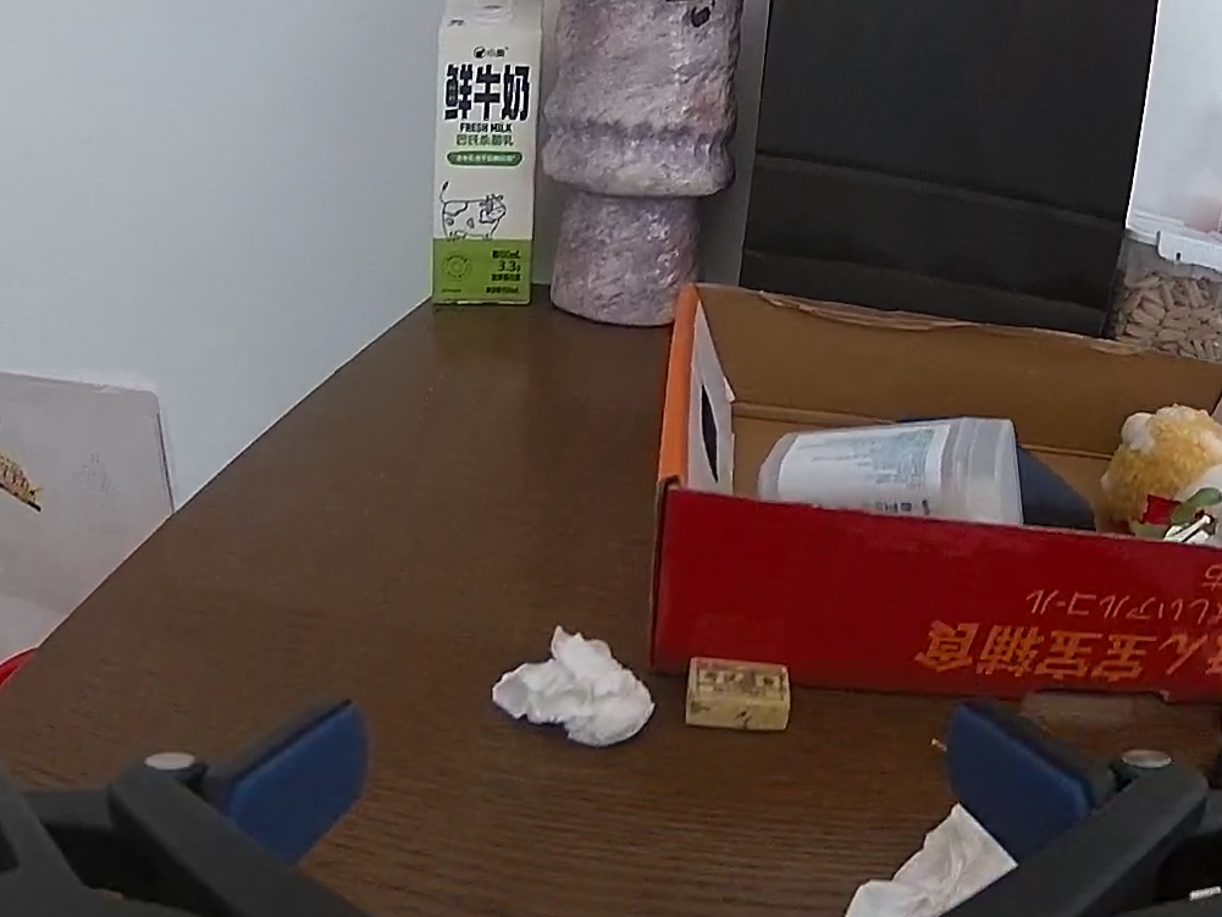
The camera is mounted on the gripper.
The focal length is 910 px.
Query: If the robot collected items in top-down order as shown in the photo, which of the plush toy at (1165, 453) or the tissue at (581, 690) would be collected earlier?
Result: the plush toy
Query: If I want to set a napkin beside the tissue on the side away from the plush toy, which side of the tissue is that in the image, right or left?
Result: left
Query: Is a small rightward camera yaw a good way to centre the red cardboard box at (839, 597)?
Result: yes
Query: If the tissue shifted slightly left in the frame, would the horizontal distance between the tissue and the plush toy shrink?
Result: no
Query: Rotate the picture 90 degrees anticlockwise: which edge, top or bottom, is the red cardboard box at (839, 597) now closer to?
Result: top
